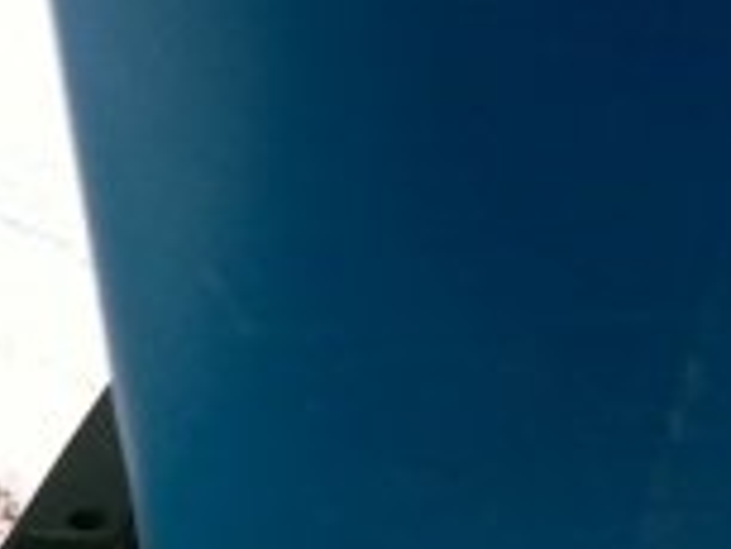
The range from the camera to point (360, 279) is 4 cm.
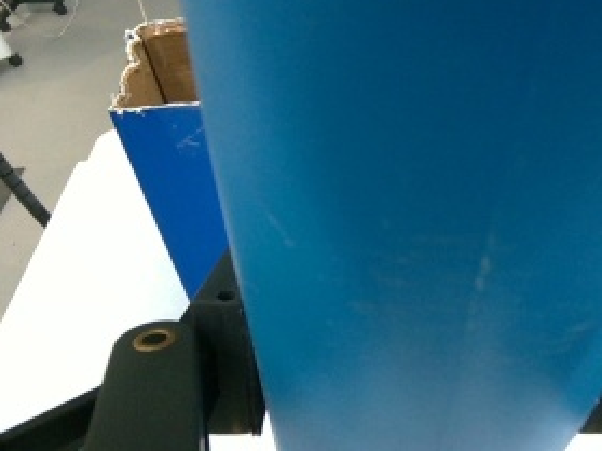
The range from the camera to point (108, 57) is 221 cm.
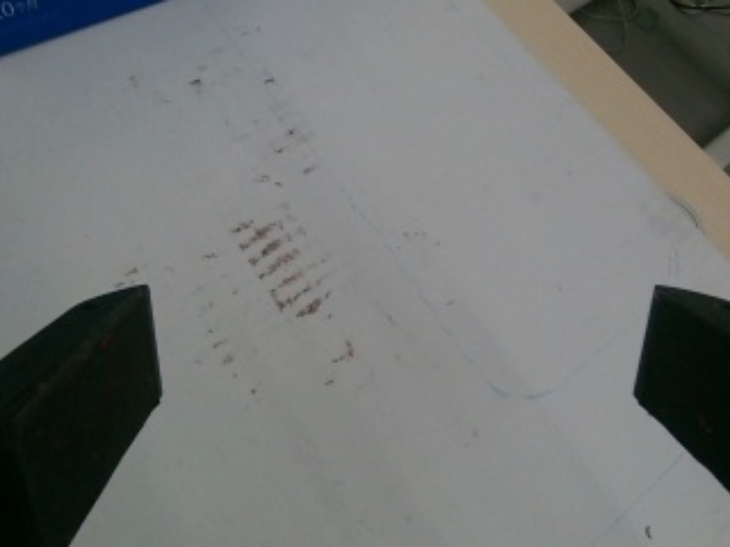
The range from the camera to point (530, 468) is 28 cm.
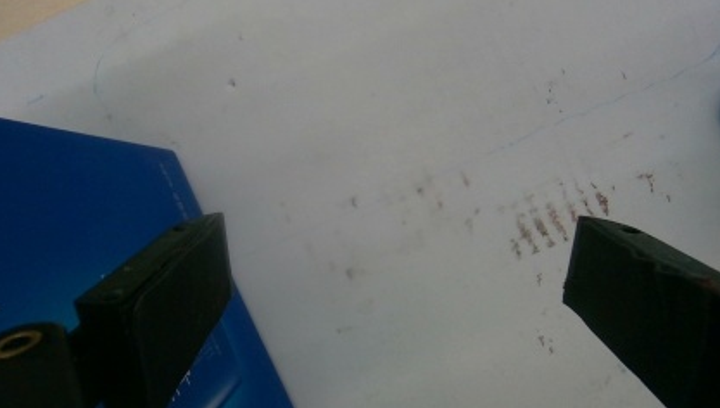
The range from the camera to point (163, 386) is 7 cm.
